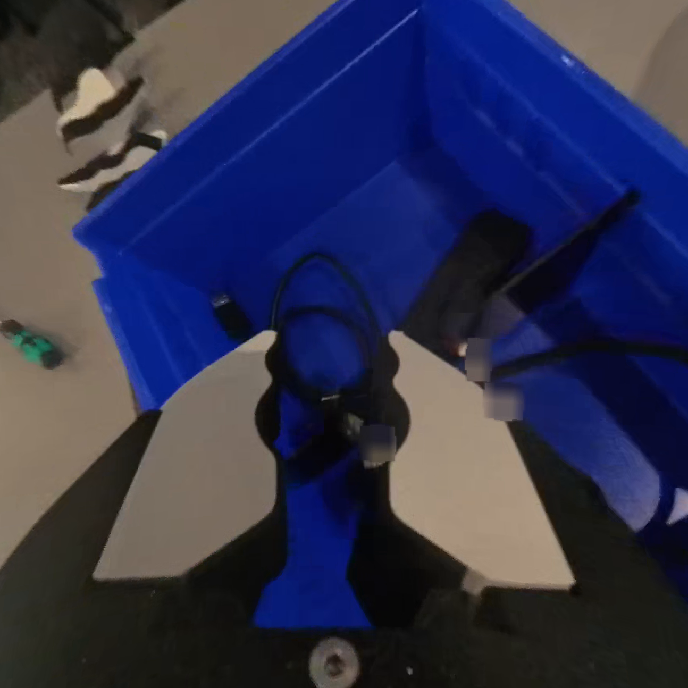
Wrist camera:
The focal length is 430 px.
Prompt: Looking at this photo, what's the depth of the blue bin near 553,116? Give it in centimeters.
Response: The estimated depth of the blue bin near 553,116 from the camera is 18.0 centimeters.

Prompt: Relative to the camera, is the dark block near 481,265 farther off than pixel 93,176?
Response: no

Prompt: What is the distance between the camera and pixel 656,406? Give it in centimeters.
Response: From the lens, pixel 656,406 is about 21.4 centimeters away.

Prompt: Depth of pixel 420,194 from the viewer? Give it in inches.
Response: In this image, the depth of pixel 420,194 is roughly 10.9 inches.

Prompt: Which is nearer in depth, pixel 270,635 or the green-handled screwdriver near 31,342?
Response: For pixel 270,635 versus the green-handled screwdriver near 31,342, closer to the camera is pixel 270,635.

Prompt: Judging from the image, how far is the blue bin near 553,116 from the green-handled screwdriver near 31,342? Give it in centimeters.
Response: The blue bin near 553,116 and the green-handled screwdriver near 31,342 sit about 35.5 centimeters from each other.

